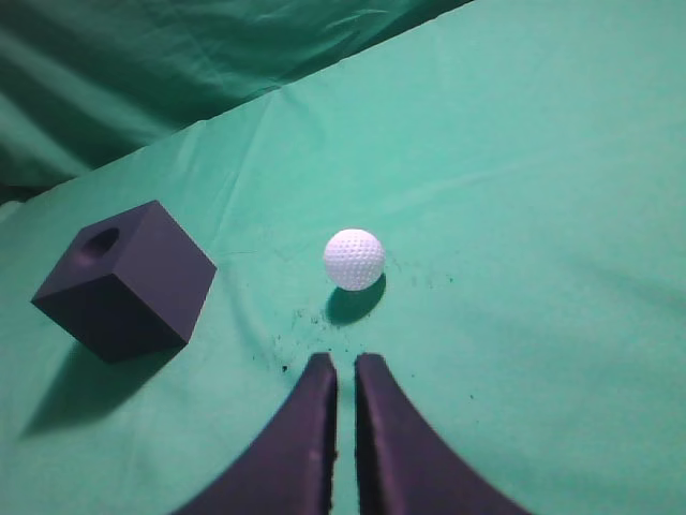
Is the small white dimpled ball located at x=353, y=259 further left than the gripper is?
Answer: No
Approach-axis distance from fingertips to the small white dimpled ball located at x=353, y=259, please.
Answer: 6.7 inches
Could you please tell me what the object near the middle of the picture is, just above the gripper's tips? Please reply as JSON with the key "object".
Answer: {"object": "white dimpled ball"}
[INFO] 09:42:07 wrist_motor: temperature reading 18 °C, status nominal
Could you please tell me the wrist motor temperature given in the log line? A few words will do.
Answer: It is 18 °C.
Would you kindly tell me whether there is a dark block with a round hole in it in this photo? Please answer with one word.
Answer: Yes
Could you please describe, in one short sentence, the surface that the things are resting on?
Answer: They are resting on a green, cloth-like surface with some soft creases.
